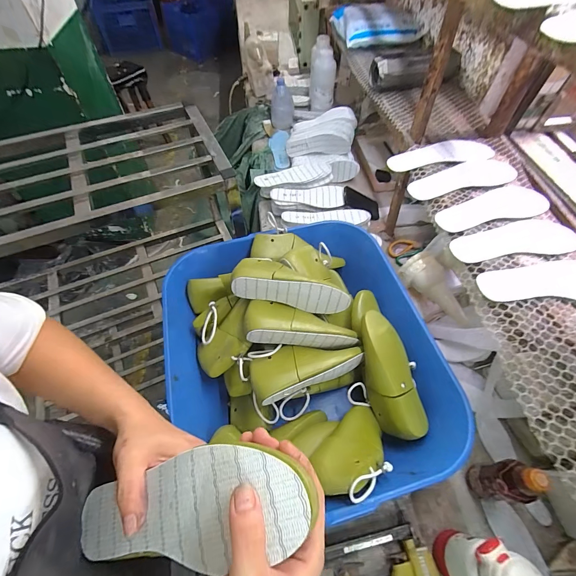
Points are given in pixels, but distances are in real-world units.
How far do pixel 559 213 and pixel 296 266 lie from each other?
1.719ft

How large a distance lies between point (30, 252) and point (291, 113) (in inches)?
63.71

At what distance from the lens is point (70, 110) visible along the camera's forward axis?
1171 millimetres

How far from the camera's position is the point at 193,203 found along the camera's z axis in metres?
1.949

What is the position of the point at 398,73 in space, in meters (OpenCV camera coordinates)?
(0.299, -0.579, 0.798)

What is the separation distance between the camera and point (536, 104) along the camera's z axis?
2.598 ft

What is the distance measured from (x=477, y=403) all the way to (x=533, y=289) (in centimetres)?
34.3

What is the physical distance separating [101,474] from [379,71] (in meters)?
1.011

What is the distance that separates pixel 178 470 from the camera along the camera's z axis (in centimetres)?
24.2

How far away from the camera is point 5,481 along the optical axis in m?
0.199

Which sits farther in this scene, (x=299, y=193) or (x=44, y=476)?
(x=299, y=193)

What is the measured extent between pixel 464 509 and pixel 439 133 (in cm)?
83.4

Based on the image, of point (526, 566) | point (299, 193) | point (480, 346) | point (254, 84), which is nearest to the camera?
point (526, 566)

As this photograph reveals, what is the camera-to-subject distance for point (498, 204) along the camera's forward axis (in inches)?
22.37

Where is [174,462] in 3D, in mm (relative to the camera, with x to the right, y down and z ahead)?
(-95, 146, 247)

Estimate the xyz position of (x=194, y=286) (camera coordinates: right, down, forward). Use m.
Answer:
(-0.224, -0.004, 0.708)

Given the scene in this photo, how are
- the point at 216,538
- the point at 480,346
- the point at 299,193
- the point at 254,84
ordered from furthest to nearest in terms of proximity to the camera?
1. the point at 254,84
2. the point at 299,193
3. the point at 480,346
4. the point at 216,538

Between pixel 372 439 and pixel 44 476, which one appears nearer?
pixel 44 476

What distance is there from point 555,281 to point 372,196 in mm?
697

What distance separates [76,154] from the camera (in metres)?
0.713

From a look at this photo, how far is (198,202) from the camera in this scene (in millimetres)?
1923

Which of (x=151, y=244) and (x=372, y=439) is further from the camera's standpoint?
(x=151, y=244)

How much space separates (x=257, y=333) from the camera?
569 mm
